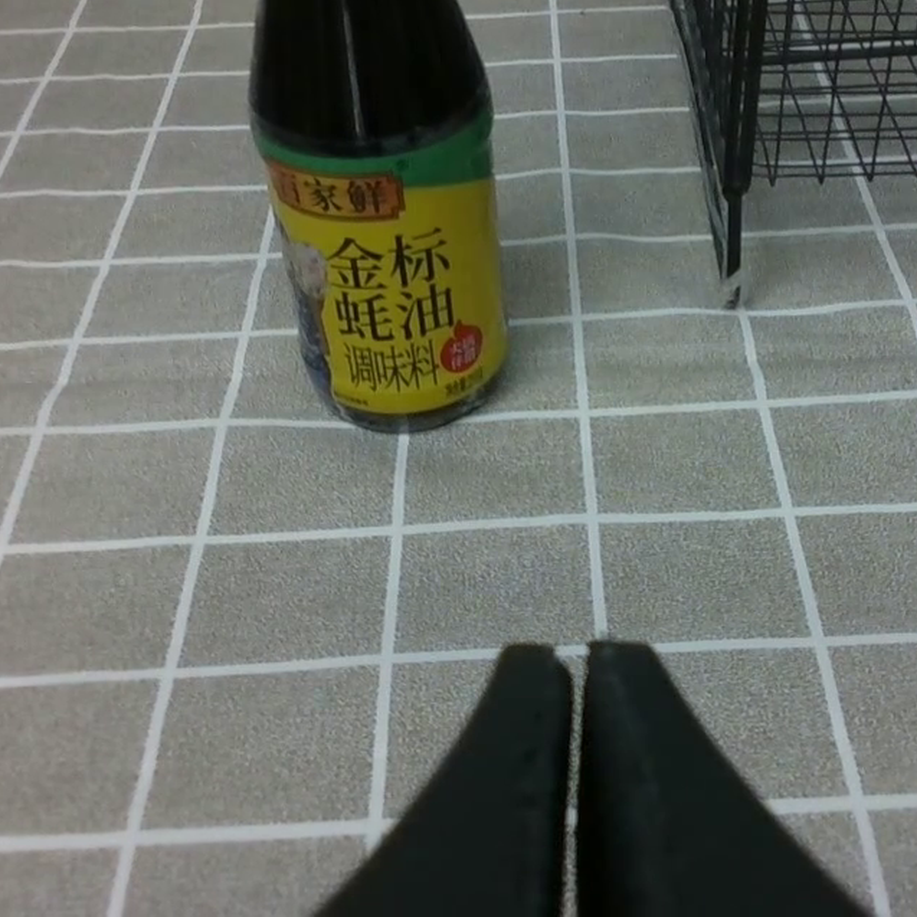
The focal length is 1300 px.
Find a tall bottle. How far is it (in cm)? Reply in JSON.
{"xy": [367, 72], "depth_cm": 27.9}
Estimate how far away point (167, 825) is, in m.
0.265
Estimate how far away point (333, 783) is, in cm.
27.1
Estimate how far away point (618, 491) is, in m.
0.332
